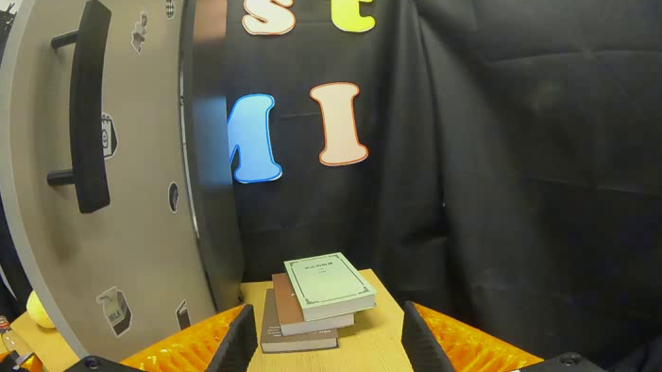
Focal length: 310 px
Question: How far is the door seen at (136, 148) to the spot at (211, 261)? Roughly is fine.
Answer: 266 mm

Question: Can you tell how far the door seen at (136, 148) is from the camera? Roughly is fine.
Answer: 253 mm

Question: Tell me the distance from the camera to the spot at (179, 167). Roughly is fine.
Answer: 394 mm

